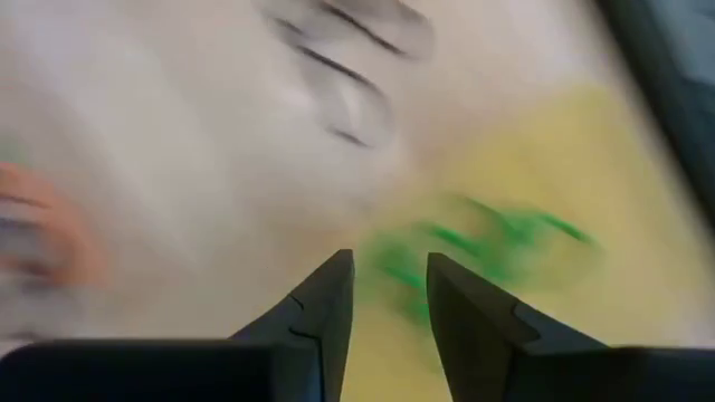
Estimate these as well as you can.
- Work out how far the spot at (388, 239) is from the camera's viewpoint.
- 8.4 in
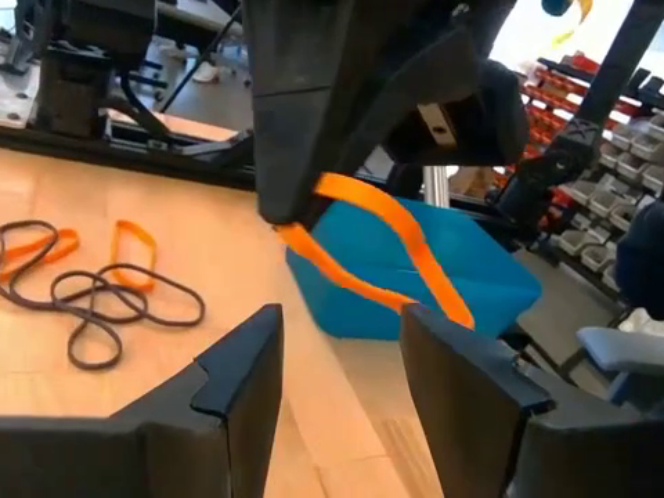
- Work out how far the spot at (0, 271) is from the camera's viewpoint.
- 9.4 in
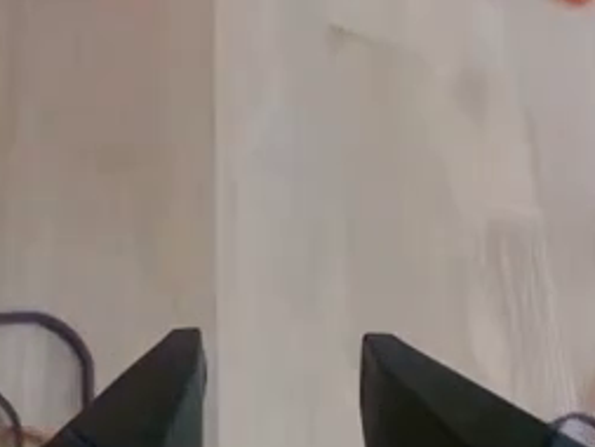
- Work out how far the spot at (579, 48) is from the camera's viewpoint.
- 14.6 in
